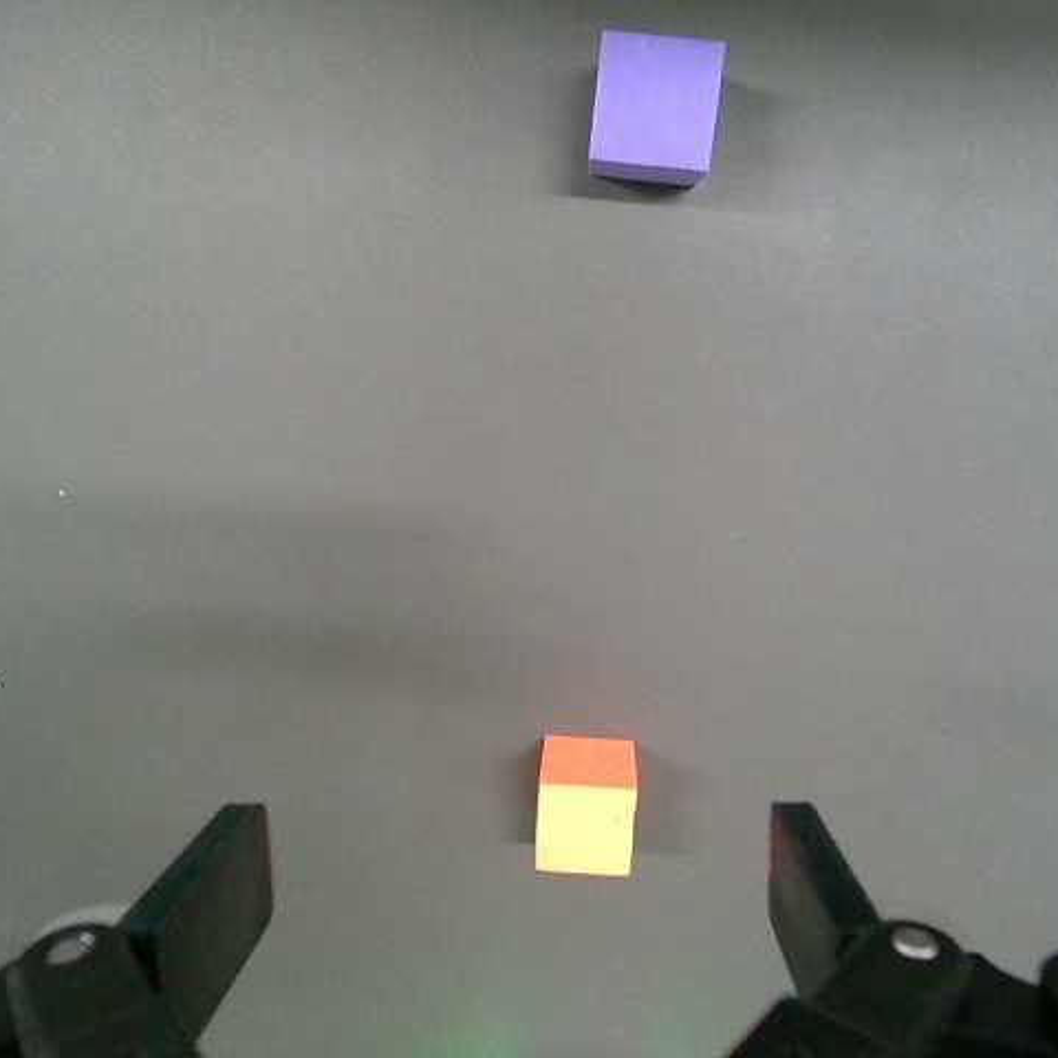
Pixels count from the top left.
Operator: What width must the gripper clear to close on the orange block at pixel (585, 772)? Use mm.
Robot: About 57 millimetres.
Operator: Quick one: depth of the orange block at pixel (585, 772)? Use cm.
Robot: It's roughly 52.8 centimetres from the lens.
